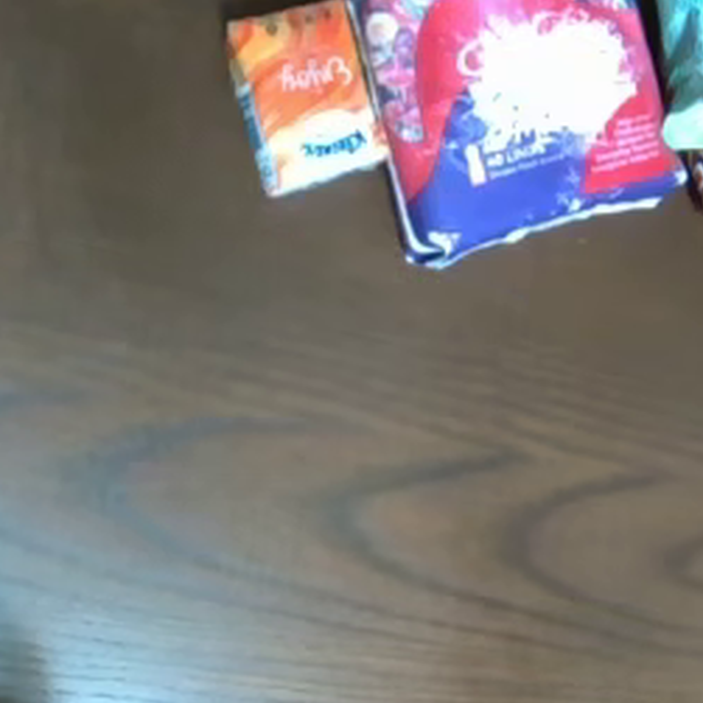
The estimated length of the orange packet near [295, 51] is 0.074 m.
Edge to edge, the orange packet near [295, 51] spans 0.052 m.
